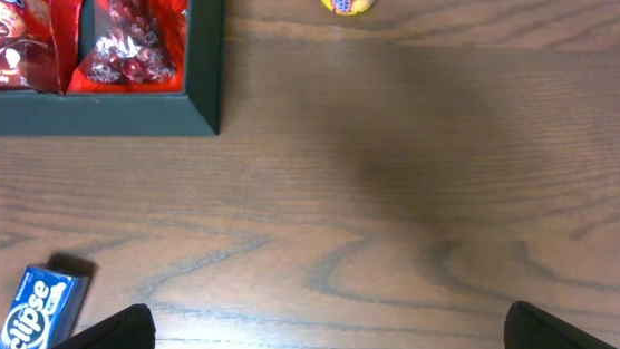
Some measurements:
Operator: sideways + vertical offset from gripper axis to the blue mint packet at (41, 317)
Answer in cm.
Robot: 20.4 to the left and 11.3 down
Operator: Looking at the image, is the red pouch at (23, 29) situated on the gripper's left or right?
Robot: left
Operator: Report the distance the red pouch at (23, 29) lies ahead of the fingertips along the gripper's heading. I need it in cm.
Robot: 22.0
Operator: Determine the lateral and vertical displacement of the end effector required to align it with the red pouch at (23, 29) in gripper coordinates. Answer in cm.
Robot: 22.4 to the left and 7.5 up
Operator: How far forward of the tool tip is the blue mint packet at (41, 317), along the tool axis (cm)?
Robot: 12.6
